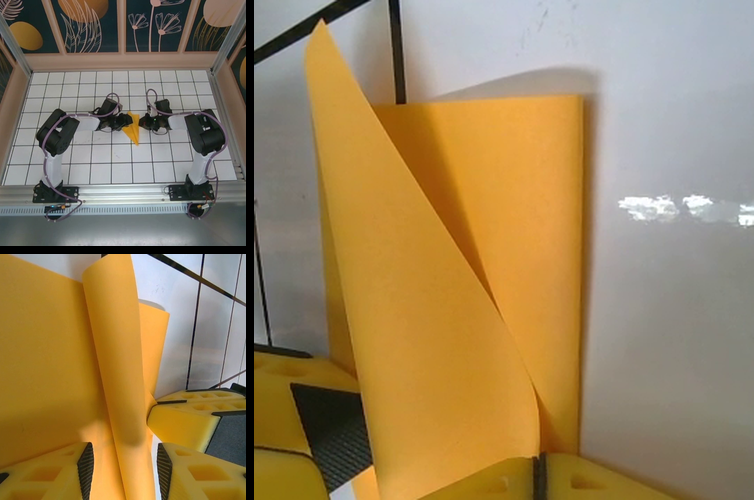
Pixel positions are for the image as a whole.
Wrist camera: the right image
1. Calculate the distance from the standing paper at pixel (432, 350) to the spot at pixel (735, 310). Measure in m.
0.057
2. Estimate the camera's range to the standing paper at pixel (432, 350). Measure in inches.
4.1
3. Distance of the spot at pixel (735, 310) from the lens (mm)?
66
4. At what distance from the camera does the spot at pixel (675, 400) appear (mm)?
74
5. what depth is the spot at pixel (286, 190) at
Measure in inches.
6.6
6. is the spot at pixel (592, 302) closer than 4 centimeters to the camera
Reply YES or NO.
NO
